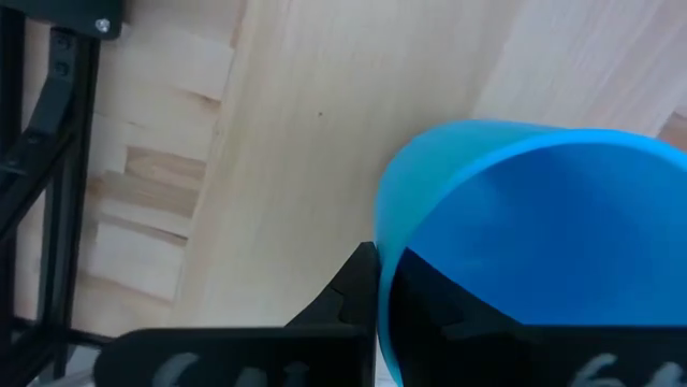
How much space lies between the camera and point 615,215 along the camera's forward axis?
0.386ft

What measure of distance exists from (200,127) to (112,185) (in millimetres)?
101

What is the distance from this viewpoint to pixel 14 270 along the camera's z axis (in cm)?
33.2

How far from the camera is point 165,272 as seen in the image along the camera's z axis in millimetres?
345

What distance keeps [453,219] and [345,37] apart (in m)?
0.091

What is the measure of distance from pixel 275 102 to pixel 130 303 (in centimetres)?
31.8

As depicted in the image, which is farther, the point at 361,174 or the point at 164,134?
the point at 164,134

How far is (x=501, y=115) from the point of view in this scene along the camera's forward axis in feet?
0.523

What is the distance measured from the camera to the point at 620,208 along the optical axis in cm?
11.4

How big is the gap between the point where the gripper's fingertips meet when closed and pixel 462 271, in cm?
6.4

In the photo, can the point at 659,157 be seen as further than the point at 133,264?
No

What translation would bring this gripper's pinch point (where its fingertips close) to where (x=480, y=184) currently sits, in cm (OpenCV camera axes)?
(4.7, -2.4, 4.0)

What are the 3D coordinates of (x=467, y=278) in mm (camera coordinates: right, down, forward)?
(54, 37, 155)

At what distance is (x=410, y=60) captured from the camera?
14.9 centimetres

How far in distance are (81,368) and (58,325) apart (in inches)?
2.34

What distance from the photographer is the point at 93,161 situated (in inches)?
12.01

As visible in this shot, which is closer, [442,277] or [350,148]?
[442,277]

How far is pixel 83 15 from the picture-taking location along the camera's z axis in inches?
9.66

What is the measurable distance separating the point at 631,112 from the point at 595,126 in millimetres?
18

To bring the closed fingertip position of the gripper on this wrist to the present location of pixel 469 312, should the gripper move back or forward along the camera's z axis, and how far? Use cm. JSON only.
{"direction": "back", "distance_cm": 4.7}

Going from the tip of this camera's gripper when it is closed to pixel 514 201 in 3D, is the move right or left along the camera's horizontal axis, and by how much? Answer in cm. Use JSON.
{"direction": "right", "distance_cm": 6.2}

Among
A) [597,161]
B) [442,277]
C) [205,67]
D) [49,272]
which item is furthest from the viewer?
[49,272]

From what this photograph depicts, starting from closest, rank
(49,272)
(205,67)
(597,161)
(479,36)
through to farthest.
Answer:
1. (597,161)
2. (479,36)
3. (205,67)
4. (49,272)

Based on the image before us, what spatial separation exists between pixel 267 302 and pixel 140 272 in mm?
227

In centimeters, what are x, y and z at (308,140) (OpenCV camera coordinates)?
(-1.7, -2.6, 15.9)

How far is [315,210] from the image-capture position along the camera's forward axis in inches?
6.71

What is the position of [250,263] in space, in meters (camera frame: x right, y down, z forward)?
(-0.050, 0.034, 0.179)
